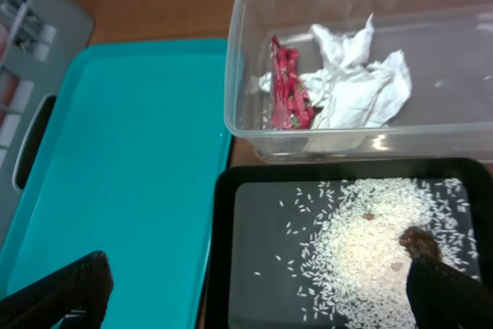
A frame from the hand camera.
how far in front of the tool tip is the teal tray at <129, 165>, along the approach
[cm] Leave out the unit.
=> 31.1
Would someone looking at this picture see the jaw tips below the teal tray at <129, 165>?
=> yes
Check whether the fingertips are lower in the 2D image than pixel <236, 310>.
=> no
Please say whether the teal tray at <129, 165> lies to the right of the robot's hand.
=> no
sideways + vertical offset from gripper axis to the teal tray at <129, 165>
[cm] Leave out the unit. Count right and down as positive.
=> (-17.9, 12.0)
